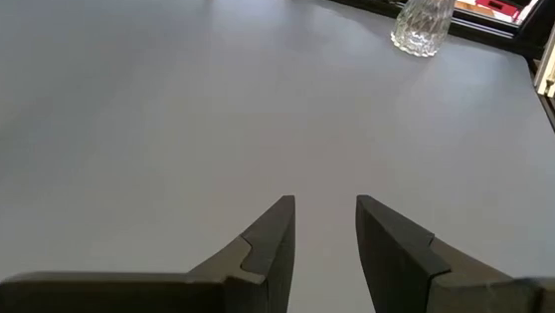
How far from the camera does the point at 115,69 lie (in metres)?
0.313

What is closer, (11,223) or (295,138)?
(11,223)

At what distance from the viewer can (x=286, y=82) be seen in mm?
336

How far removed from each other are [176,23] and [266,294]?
39.5cm

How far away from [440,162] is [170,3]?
376 mm

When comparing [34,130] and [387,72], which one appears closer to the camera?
[34,130]

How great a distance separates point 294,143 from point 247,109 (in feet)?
0.189

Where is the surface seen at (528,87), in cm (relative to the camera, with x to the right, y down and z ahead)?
(33.2, -9.1, 40.4)

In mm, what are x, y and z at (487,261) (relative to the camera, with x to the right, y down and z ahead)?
(151, 76, 223)

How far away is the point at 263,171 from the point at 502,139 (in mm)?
258

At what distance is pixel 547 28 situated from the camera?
0.431 metres

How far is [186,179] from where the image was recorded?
0.782ft

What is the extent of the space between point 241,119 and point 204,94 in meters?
0.047

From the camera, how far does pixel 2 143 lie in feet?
0.786

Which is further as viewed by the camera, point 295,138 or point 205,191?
point 295,138

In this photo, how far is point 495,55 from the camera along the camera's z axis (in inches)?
17.78

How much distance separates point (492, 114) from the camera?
35.0 centimetres

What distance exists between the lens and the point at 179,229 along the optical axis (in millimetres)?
212

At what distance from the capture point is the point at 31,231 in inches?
7.85

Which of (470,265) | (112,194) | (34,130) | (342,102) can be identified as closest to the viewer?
(470,265)

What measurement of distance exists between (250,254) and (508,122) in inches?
15.24

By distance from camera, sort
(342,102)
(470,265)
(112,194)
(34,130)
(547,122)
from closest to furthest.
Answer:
(470,265) → (112,194) → (34,130) → (342,102) → (547,122)

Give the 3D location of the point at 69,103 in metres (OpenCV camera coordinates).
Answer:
(-0.174, -0.045, 0.275)
